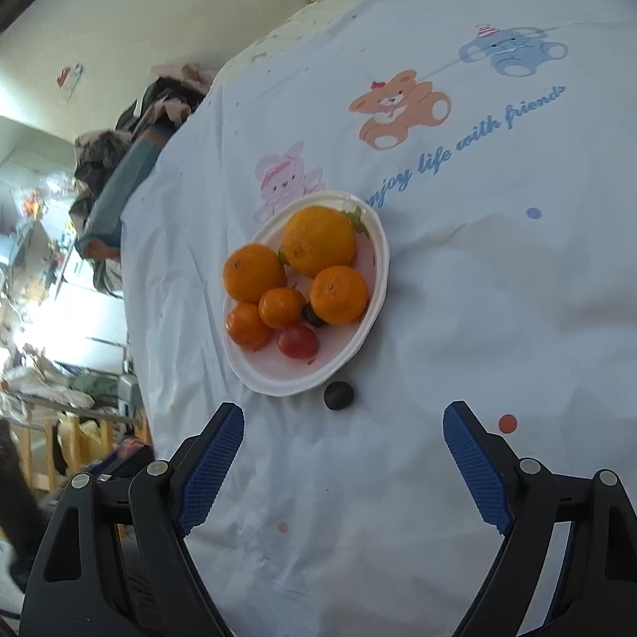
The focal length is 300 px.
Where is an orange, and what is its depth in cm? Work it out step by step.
Position in the image: (340, 293)
Endpoints: (310, 302), (367, 287)
Apparent size = √((367 − 310)² + (302 − 287)²) = 59 px
True size ≈ 4.4 cm
Distance = focal length × true size ÷ apparent size = 300 × 4.4 ÷ 59 = 22.4 cm
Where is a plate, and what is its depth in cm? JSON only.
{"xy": [263, 370], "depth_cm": 27.1}
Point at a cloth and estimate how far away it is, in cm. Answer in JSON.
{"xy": [555, 186], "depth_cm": 15.2}
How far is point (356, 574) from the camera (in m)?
0.163
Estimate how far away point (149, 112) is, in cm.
61.2
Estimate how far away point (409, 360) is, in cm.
19.6
